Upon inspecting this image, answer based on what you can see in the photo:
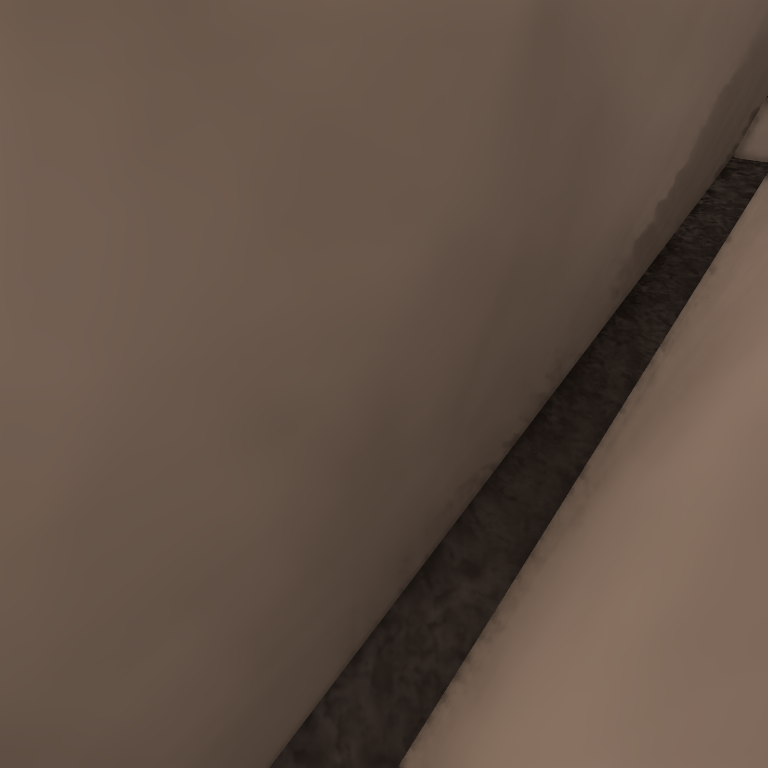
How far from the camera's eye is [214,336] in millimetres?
145

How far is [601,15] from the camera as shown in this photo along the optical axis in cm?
24.5

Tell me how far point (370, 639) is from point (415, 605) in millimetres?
108

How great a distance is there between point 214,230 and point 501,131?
7.69 inches

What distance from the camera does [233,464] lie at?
0.189m

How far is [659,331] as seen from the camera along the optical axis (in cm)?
111.1

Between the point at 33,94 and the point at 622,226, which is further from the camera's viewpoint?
the point at 622,226

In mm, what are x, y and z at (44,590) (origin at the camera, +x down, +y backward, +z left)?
(83, -143, 136)

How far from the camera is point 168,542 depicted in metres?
0.181

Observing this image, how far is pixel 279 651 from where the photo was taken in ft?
1.235

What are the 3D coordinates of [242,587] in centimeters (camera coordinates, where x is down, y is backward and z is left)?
(14.6, -25.7, 10.1)

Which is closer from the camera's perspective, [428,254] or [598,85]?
[428,254]

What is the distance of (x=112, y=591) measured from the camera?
17.0 centimetres

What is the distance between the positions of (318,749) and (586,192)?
0.939 m

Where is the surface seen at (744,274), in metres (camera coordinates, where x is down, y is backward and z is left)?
(-0.086, -0.283, -0.285)

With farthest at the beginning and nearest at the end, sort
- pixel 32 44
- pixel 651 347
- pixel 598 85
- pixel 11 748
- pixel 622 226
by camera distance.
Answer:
pixel 651 347, pixel 622 226, pixel 598 85, pixel 11 748, pixel 32 44

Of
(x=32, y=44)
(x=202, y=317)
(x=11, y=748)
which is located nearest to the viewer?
(x=32, y=44)

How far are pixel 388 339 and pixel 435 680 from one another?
2.353 ft

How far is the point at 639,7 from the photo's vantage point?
28.1 cm

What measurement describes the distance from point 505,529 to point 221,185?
85.7 cm

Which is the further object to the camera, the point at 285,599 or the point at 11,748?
the point at 285,599

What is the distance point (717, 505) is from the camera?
0.275ft

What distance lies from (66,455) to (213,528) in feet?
0.317
